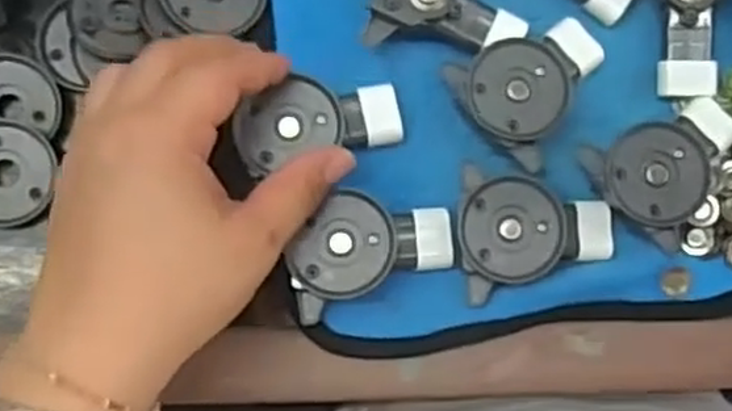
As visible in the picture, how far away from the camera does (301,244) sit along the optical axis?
34.9 centimetres

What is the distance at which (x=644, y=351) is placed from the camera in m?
0.359

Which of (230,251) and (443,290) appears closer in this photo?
(230,251)

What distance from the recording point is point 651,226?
1.123 feet

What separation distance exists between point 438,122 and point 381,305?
0.270 feet

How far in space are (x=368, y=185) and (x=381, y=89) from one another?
4.0cm

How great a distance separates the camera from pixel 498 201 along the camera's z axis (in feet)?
1.147

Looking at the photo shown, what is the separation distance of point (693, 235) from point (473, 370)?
110mm

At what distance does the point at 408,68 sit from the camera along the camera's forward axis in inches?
15.08

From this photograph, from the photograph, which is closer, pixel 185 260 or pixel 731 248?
pixel 185 260

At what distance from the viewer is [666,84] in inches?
14.42

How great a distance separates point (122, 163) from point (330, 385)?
5.23 inches

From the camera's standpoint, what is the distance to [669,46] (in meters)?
0.367

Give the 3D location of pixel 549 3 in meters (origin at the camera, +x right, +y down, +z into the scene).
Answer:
(0.081, -0.090, 0.381)

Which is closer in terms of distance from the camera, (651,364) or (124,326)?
(124,326)

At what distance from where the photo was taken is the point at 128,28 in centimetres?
37.8

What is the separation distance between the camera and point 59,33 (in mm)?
387

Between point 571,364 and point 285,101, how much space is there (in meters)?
0.159

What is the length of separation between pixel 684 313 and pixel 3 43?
0.309m

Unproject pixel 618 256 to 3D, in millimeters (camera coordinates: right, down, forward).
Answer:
(106, 22, 360)

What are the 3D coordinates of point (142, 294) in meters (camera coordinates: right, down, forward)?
(-0.068, 0.028, 0.287)
